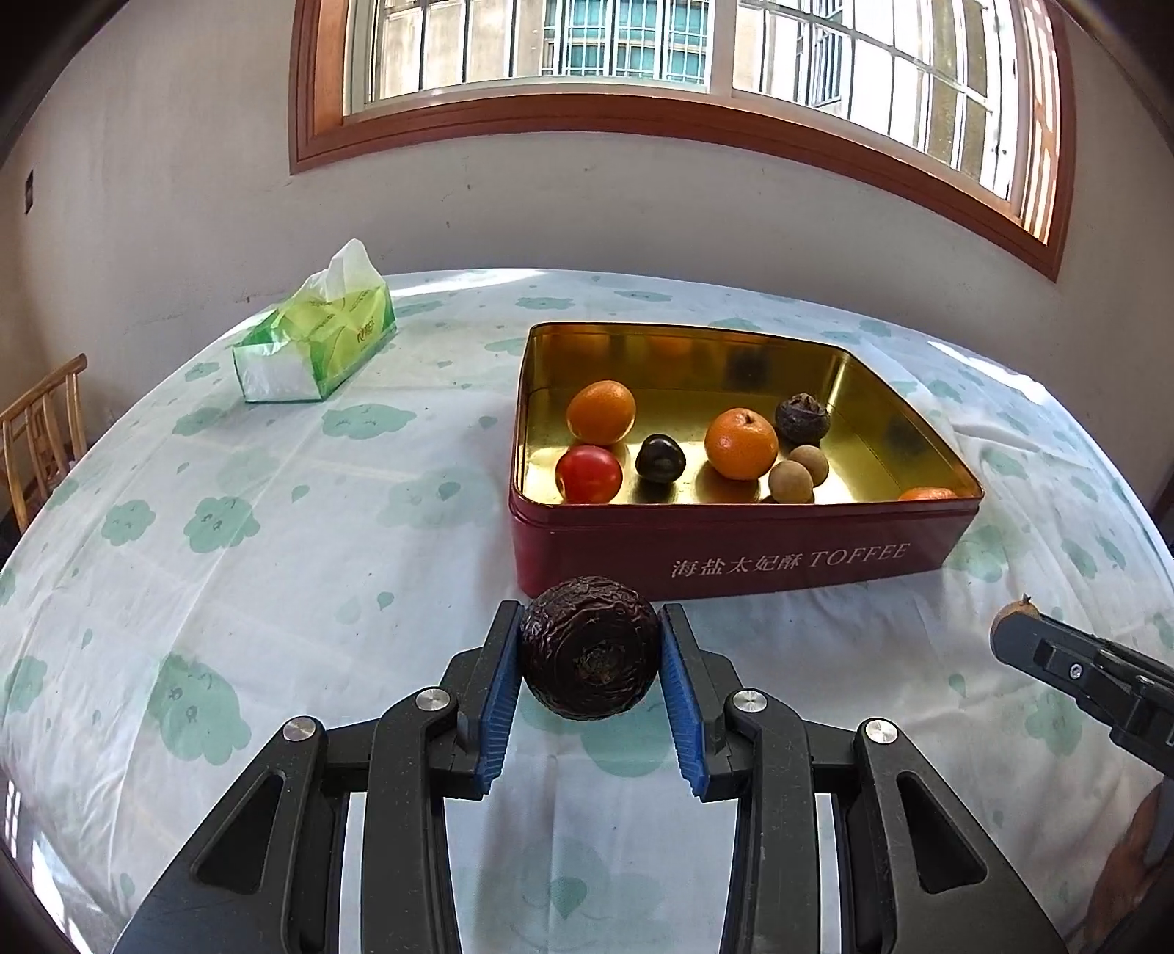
<question>Putting the dark plum at (661,457) into the spot the green tissue pack at (316,346) currently occupies means moving it which way in the image, left or right?</question>
<answer>left</answer>
<question>If a sheet slid horizontally across the camera's lens and covered the green tissue pack at (316,346) before the red tomato at (589,475), which side did it come in from, left or right?</question>
<answer>left</answer>
<question>Which one is the better candidate to cover up the other by being placed over it, the dark plum at (661,457) or the green tissue pack at (316,346)?</question>
<answer>the green tissue pack</answer>
<question>Would a sticker reading 'bigger of the pair' be misplaced if it went on the green tissue pack at (316,346) rather than the dark plum at (661,457)?</question>
<answer>no</answer>
